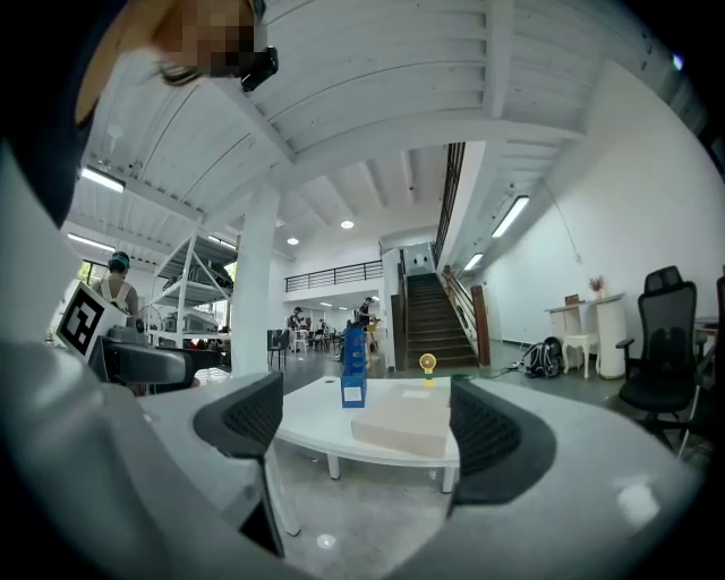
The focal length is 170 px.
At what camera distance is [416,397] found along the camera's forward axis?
517 millimetres

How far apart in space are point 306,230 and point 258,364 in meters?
8.950

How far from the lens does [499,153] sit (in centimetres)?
122.6

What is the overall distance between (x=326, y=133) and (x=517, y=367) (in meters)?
3.707

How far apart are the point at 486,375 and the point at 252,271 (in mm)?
3038

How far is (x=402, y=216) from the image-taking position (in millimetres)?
7708

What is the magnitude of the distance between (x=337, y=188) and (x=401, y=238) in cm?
385.1

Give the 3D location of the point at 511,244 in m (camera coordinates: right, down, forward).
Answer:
(3.236, -1.038, 3.015)

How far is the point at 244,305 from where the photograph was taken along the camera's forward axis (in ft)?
4.319

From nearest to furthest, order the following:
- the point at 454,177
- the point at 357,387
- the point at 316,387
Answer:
1. the point at 357,387
2. the point at 316,387
3. the point at 454,177

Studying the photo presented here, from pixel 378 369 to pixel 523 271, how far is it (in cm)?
346.4

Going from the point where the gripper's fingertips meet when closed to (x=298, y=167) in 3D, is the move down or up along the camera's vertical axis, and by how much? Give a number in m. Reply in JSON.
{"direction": "up", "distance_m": 1.353}

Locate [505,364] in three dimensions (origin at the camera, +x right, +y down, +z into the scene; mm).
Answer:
(2230, 1155, 2125)

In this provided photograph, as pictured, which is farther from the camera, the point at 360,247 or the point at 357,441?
the point at 360,247

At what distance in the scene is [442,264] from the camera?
5205 millimetres

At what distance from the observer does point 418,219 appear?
7.439 meters

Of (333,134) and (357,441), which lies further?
(333,134)

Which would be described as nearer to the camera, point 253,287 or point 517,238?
point 253,287

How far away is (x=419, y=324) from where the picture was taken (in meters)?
3.924

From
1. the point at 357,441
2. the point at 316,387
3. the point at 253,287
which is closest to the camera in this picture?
the point at 357,441

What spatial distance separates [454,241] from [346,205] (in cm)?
575.2

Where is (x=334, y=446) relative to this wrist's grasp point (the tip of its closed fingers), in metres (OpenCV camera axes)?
(-0.074, 0.372, 0.260)

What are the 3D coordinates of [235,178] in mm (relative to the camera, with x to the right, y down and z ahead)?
(-1678, -1464, 1662)

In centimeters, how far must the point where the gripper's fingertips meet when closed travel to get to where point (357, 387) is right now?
59.4

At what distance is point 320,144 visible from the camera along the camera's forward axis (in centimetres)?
143.7

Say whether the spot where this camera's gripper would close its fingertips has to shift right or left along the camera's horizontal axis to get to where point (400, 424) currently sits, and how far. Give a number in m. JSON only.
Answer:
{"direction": "right", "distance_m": 0.097}

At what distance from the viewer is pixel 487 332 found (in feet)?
7.684
